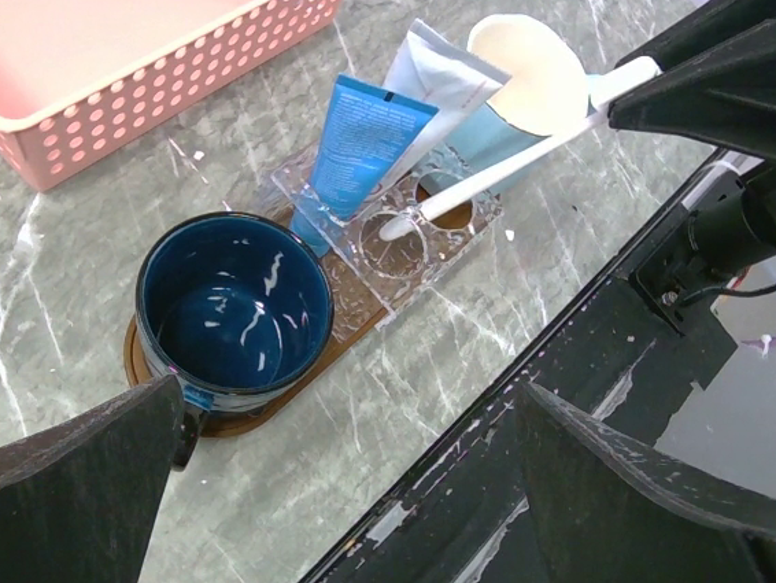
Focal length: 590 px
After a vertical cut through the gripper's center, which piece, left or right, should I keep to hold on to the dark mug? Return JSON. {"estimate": "left"}
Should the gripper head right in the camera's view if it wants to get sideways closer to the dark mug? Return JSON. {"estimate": "no"}
